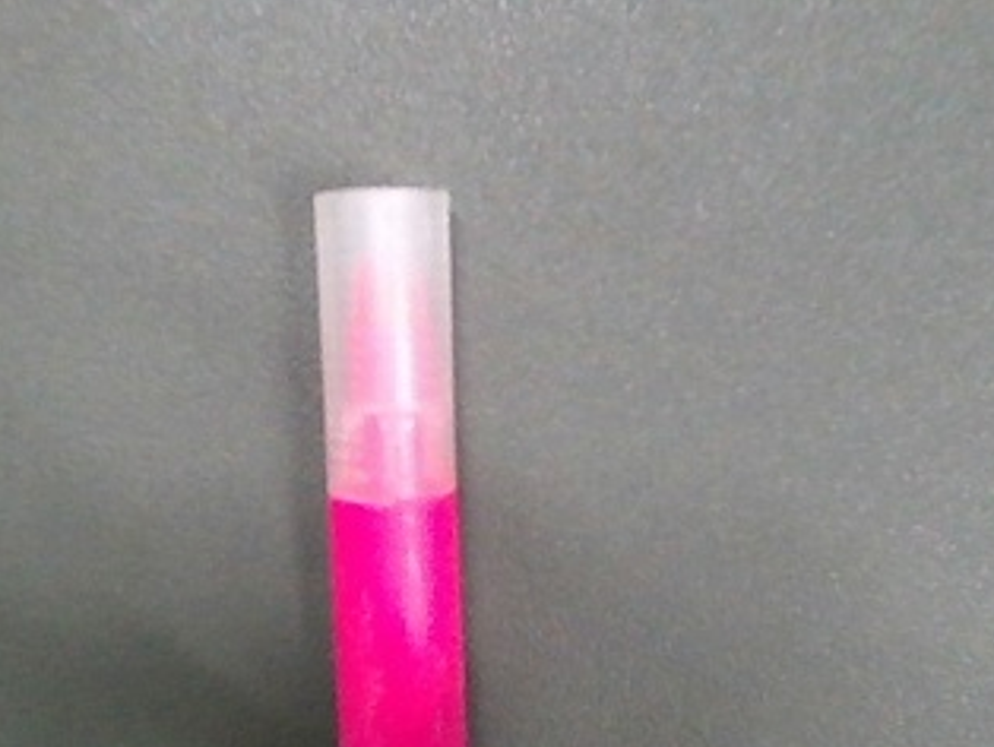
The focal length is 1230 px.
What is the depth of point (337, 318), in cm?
14.0
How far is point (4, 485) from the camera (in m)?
0.15
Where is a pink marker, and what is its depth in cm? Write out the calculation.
Position in the image: (397, 678)
Edge pixels: (338, 702), (468, 696)
Span in the image = √((468 - 338)² + (702 - 696)²) = 130 px
Physical span ≈ 1.6 cm
Distance = focal length · physical span / span in the image = 1230 · 1.6 / 130 = 15.1 cm
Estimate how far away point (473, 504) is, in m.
0.15
